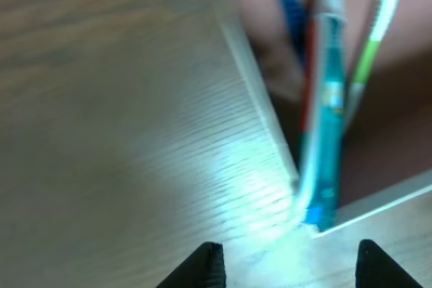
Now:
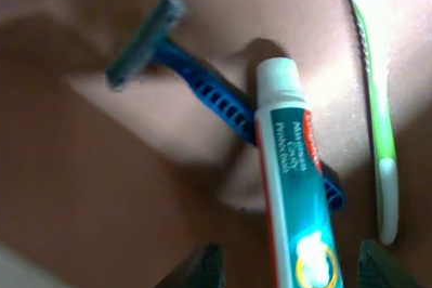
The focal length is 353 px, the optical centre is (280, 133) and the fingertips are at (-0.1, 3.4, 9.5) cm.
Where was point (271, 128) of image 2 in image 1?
[328, 23]
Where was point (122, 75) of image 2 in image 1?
out of view
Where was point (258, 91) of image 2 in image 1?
[316, 5]
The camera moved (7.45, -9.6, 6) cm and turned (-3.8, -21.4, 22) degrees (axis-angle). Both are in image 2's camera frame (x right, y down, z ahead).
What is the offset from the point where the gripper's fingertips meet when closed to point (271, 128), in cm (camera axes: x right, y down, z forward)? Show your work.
Same point in image 1: (328, 23)
Lens distortion: small
Corrected for the turn = (328, 23) rotated by (3.8, 21.4, -22) degrees = (417, -55)
Shift in y = -55 - 128 = -183 px
Pixels from centre = -55 - 133 = -188 px
Depth = (focal length × move down - pixels from centre × move ahead) / shift = (353 × (-9.6) - (-188) × 6) / (-183) = (-3388.8 - (-1128)) / (-183) = -2260.8 / (-183) = 12.4 cm
Right of the camera = (x - centre x) × depth / focal length = (271 - 280) × 12.4 / 353 = -0.3 cm
Down from the camera = (y - centre y) × depth / focal length = (128 - 133) × 12.4 / 353 = -0.2 cm
From the fingertips = (right, down, depth) - fingertips = (-0.3, -0.2, 12.4) - (-0.1, 3.4, 9.5) = (-0.2, -3.6, 2.9) cm
Would the fingertips close on that exact spot? no
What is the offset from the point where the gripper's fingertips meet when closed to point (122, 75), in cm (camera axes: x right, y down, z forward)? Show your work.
Same point in image 1: out of view, so can't triangulate
Depth ≈ 13.6 cm
Right of the camera = (x - centre x) × depth / focal length = (122 - 280) × 13.6 / 353 = -6.1 cm
Down from the camera = (y - centre y) × depth / focal length = (75 - 133) × 13.6 / 353 = -2.2 cm
From the fingertips = (right, down, depth) - fingertips = (-6.1, -2.2, 13.6) - (-0.1, 3.4, 9.5) = (-6.0, -5.6, 4.1) cm
Would the fingertips close on that exact spot? no
